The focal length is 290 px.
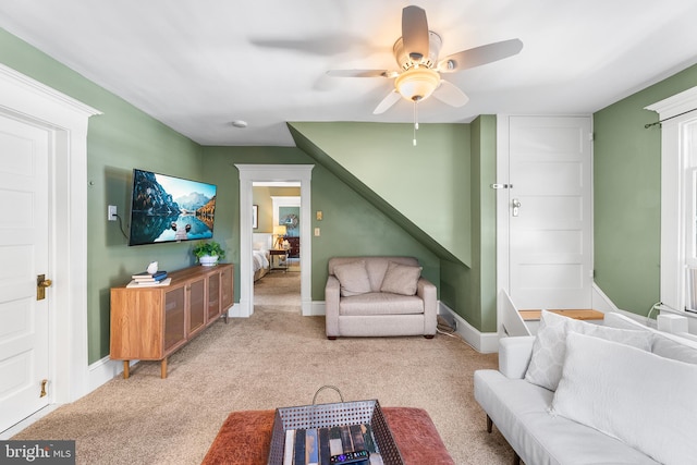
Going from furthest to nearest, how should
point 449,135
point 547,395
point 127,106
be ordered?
1. point 449,135
2. point 127,106
3. point 547,395

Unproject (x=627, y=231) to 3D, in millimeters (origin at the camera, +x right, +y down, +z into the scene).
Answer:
(2428, -9, 2543)

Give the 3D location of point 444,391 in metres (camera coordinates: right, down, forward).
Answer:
(0.74, 1.22, 2.24)

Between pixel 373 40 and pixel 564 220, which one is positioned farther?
pixel 564 220

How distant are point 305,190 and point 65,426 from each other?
3.16m

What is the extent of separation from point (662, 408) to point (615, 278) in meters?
2.04

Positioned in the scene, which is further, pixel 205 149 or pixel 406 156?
pixel 205 149

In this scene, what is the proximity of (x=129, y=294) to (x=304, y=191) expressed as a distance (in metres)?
2.40

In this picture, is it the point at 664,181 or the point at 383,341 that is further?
the point at 383,341

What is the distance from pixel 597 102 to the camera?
263 centimetres

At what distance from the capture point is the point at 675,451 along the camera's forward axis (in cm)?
104

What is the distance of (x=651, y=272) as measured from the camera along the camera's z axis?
2.34m

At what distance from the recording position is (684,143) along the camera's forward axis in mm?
2111

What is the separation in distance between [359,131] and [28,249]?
110 inches

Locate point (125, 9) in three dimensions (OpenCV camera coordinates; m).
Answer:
(-1.13, -1.13, 1.49)

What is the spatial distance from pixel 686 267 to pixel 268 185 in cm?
805

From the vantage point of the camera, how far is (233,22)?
62.1 inches

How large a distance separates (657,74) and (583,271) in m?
1.76

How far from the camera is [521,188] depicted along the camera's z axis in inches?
116

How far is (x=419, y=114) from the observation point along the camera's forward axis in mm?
2930

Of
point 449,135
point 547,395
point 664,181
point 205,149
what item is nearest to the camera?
point 547,395

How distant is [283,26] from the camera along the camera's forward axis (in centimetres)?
161

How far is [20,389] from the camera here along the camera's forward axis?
6.20 ft
